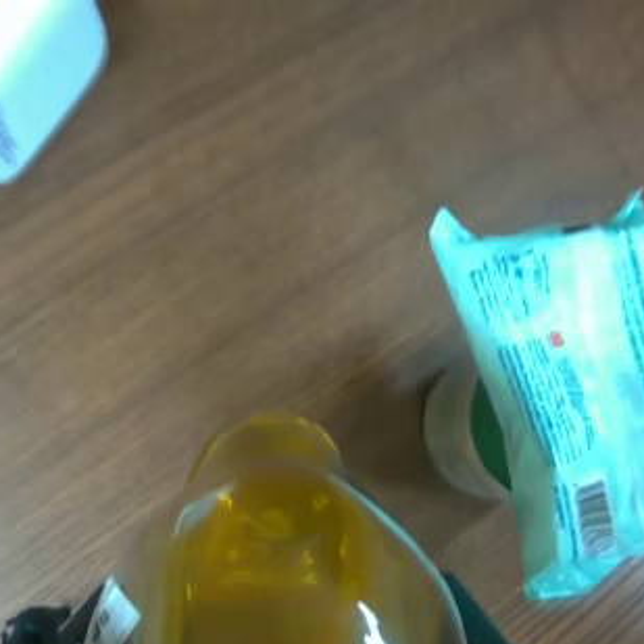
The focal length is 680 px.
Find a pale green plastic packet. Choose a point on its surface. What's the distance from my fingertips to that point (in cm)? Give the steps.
Where the fingertips would meet: at (277, 616), depth: about 9.5 cm
Pale green plastic packet: at (563, 292), depth: about 21.4 cm
Ahead = object depth - fingertip depth = 21.4 - 9.5 = 11.9 cm
Right of the fingertips: about 8.9 cm
Down from the fingertips: about -6.0 cm
Distance = sqrt(ahead^2 + right^2 + down^2) = sqrt(11.9^2 + 8.9^2 + (-6.0)^2) = 16.0 cm
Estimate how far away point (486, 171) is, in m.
0.338
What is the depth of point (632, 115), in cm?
35.2
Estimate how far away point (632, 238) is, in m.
0.218
